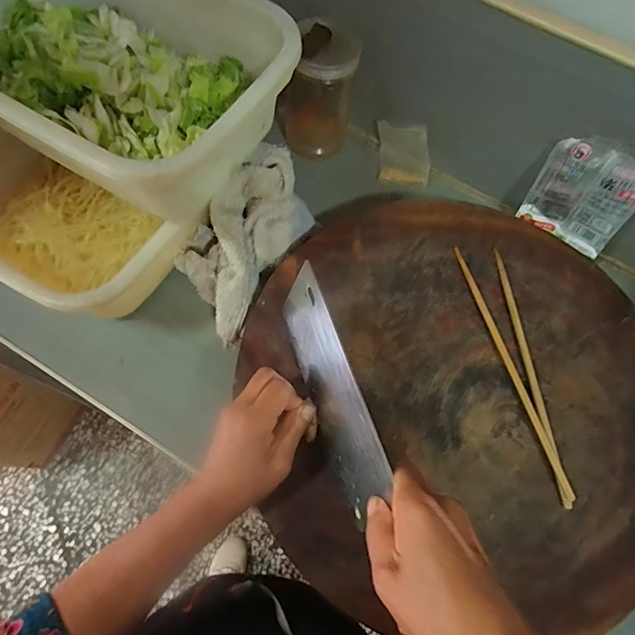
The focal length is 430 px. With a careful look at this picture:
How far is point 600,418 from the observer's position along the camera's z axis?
429mm

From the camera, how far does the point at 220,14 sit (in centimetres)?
41.4

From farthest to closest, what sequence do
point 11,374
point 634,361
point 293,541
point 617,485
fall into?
point 11,374
point 634,361
point 617,485
point 293,541

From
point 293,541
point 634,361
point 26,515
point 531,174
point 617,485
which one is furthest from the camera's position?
point 26,515

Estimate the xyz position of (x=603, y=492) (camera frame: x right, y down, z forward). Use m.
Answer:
(0.269, 0.164, 0.403)

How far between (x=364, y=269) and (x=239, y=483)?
0.847 ft

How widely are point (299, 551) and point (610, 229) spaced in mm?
474

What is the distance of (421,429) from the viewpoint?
416 mm

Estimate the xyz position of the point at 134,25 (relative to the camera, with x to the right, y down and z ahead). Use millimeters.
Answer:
(-189, -302, 442)

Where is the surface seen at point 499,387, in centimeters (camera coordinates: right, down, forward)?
(18.6, 7.1, 43.7)

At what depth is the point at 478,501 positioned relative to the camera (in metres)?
0.39

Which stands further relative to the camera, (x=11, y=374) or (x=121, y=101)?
(x=11, y=374)

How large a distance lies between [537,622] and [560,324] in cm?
28.1

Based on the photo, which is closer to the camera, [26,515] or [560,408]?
[560,408]

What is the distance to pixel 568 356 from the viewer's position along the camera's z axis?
0.45 meters

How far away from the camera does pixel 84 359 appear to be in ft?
1.51

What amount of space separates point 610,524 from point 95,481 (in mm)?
1125

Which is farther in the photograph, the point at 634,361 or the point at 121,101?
the point at 634,361

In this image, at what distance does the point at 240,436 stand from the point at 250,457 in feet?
0.06

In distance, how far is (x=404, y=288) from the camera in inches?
18.60

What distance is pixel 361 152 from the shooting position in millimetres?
585

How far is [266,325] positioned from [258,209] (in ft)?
0.43

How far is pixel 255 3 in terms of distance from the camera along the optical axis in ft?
1.26
